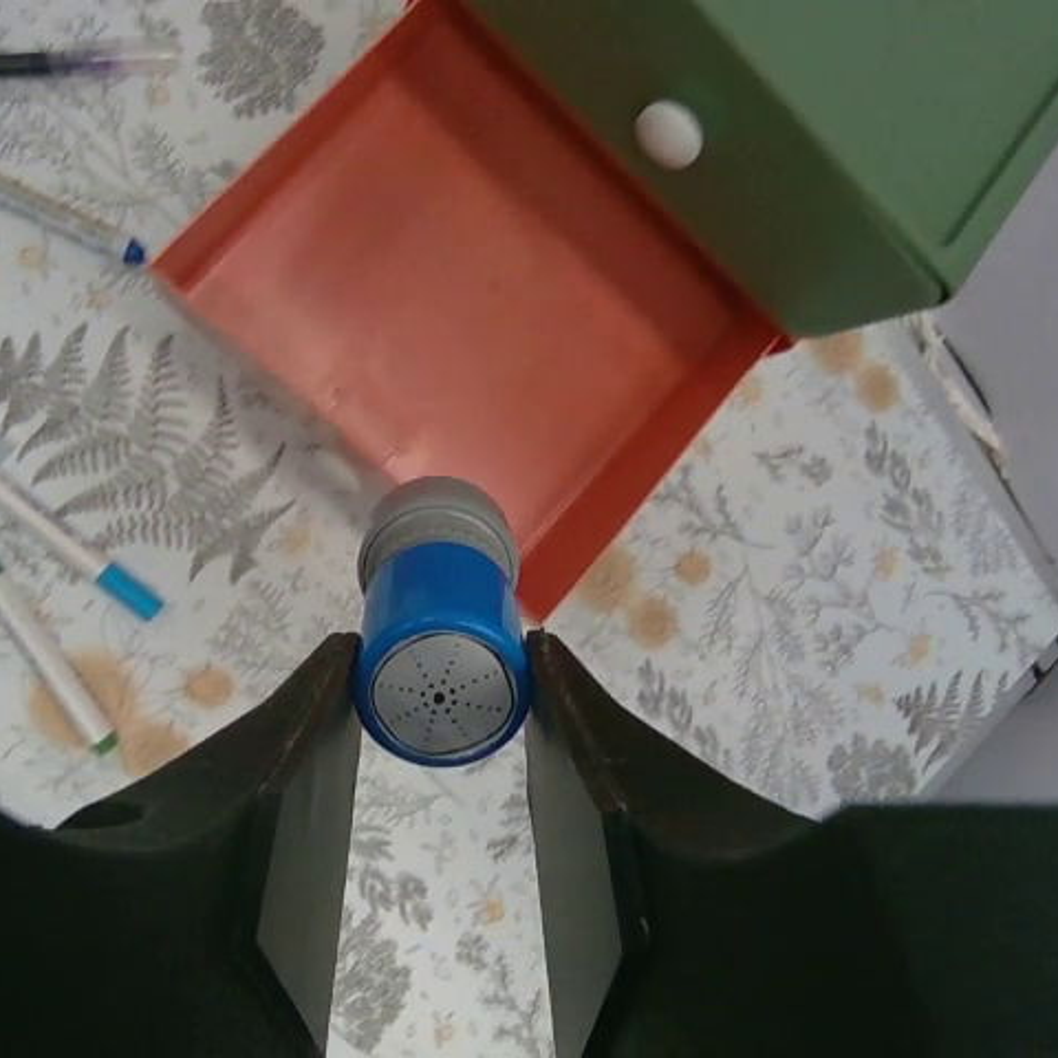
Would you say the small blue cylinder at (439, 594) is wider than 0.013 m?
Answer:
yes
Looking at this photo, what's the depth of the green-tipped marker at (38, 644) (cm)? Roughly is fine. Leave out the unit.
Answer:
38
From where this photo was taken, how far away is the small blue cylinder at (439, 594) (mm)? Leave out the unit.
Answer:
133
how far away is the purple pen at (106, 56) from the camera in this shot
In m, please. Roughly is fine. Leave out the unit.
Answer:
0.39
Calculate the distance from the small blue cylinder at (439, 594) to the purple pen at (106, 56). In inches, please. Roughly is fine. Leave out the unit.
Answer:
15
